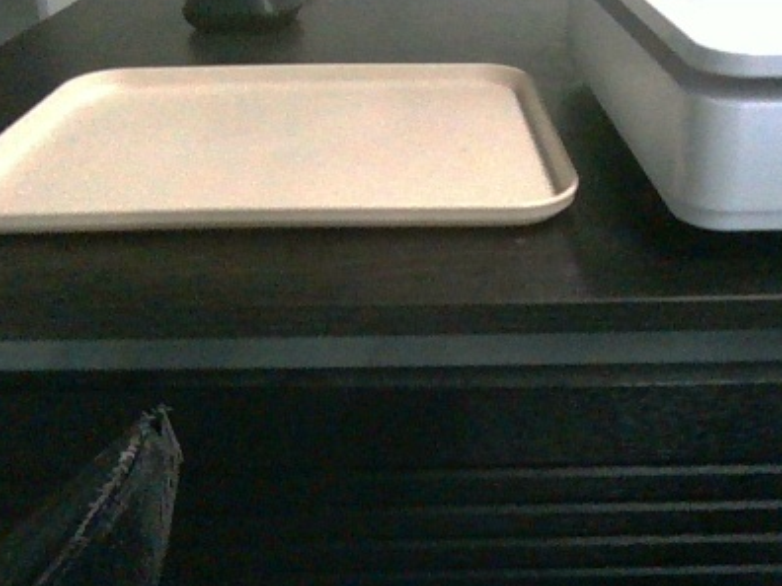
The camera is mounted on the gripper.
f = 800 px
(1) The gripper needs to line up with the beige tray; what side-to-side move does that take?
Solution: 10.0 cm left
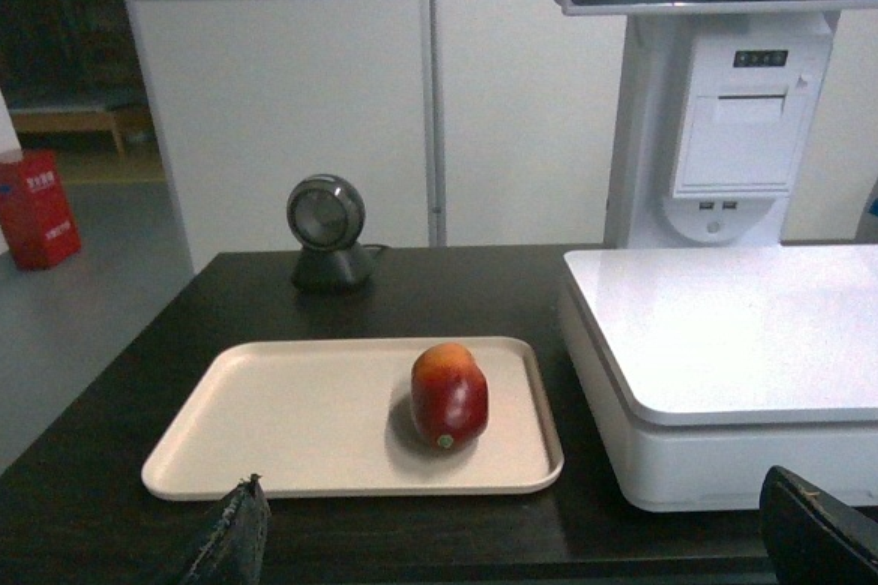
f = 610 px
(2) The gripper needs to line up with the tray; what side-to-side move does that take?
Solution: 14.3 cm left
